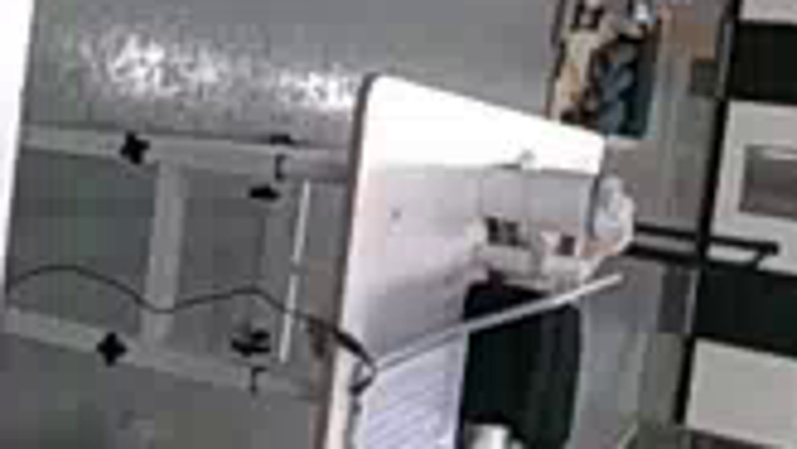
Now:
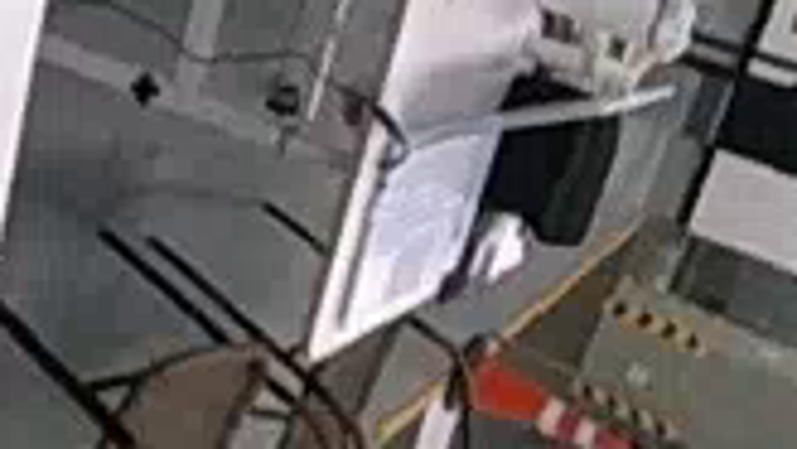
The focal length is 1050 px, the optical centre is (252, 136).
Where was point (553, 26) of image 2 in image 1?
[498, 233]
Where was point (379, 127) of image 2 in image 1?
[344, 352]
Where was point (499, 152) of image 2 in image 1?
[470, 361]
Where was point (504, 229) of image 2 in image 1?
[490, 441]
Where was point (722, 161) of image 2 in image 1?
[703, 351]
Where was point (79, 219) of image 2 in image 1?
out of view
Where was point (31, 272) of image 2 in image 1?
out of view
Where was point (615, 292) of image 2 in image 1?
out of view
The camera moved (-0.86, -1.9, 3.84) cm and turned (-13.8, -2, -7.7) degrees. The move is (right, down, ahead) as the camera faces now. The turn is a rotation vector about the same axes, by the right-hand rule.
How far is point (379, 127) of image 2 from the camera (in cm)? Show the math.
In image 1: (344, 352)
Lens distortion: small
Without the rotation = (344, 352) rotated by (13.8, 2, 7.7) degrees = (366, 110)
Shift in y = 110 - 127 = -17 px
Pixels from centre = 110 - 136 = -26 px
Depth = (focal length · move down - pixels from centre · move ahead) / shift = (1050 · (-1.9) - (-26) · 3.84) / (-17) = (-1995 - (-99.84)) / (-17) = -1895.16 / (-17) = 111.5 cm
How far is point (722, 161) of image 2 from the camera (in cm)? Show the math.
In image 1: (703, 351)
Lens distortion: small
Without the rotation = (703, 351) rotated by (13.8, 2, 7.7) degrees = (719, 157)
Shift in y = 157 - 161 = -4 px, too small to triangulate
Depth by eye ≈ 937.8 cm
